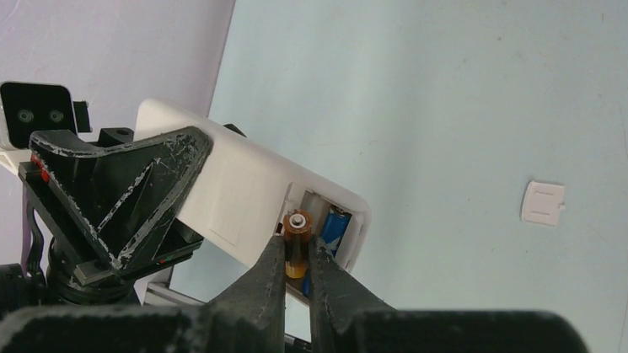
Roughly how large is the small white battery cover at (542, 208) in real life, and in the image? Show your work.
Real size ≈ 4.7 cm
Edge pixels: (540, 223), (546, 183)
Size in pixels = √((546 - 540)² + (223 - 183)²) = 40 px
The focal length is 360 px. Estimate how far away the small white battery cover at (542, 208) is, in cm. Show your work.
Depth = focal length × real size / size in pixels = 360 × 4.7 / 40 = 42.3 cm
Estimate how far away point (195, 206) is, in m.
0.175
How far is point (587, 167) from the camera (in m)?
0.396
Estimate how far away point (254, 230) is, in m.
0.162
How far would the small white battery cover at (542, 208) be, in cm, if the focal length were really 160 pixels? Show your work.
Depth = focal length × real size / size in pixels = 160 × 4.7 / 40 = 18.8 cm
